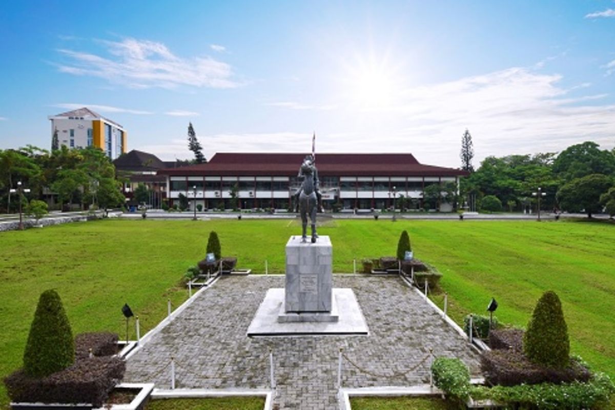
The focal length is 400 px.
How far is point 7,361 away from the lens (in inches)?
395

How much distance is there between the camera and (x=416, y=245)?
30.1 metres

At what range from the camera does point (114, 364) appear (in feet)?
27.1

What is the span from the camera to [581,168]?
69438 millimetres

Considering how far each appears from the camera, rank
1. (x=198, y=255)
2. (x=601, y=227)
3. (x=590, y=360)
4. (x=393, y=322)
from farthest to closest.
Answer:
(x=601, y=227), (x=198, y=255), (x=393, y=322), (x=590, y=360)

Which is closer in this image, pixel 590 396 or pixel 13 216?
pixel 590 396

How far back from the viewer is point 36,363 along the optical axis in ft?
24.9

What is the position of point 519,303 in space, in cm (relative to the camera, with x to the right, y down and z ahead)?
(800, 371, 1527)

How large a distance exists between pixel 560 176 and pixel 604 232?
141 ft

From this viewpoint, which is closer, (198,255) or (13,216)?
(198,255)

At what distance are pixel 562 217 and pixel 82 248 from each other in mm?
58822

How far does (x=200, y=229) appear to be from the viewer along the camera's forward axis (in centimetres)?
4147

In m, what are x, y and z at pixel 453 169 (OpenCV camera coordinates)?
(25.71, -6.19, 71.31)

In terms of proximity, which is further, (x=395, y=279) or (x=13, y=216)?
(x=13, y=216)

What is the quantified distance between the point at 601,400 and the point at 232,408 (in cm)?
691

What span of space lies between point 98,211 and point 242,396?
5985 cm

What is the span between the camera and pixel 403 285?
726 inches

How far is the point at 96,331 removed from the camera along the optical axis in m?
11.1

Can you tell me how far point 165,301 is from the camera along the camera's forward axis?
15.7 metres

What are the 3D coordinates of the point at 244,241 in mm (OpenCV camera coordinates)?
(-5023, 2908, 32094)

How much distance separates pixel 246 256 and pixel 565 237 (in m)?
27.2

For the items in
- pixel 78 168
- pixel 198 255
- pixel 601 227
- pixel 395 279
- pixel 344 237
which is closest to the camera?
pixel 395 279

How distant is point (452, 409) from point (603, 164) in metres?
80.1
